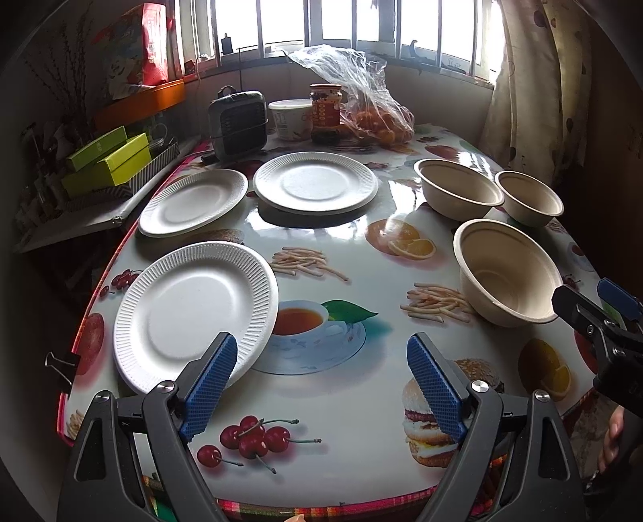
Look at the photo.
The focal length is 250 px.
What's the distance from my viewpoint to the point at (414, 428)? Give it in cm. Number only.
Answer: 13.5
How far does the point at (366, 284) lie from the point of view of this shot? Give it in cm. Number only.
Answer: 22.3
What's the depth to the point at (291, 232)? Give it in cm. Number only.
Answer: 27.6
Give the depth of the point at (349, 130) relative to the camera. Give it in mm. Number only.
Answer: 489
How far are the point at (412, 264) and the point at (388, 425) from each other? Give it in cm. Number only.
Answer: 15.7
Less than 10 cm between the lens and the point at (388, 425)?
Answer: no
